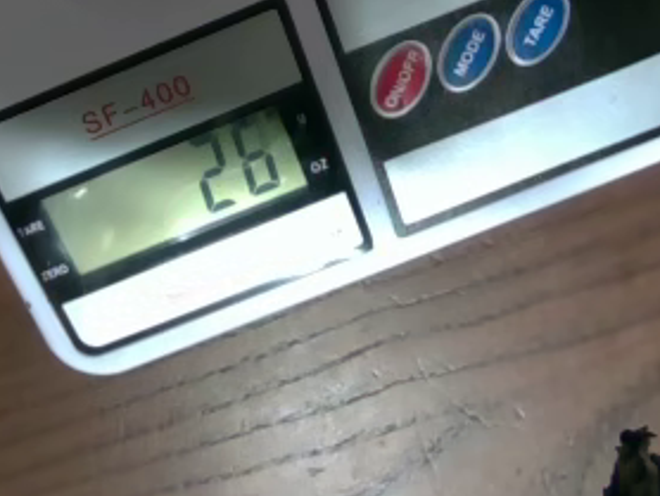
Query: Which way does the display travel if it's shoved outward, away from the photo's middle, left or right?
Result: left
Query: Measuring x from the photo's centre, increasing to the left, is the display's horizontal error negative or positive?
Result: positive
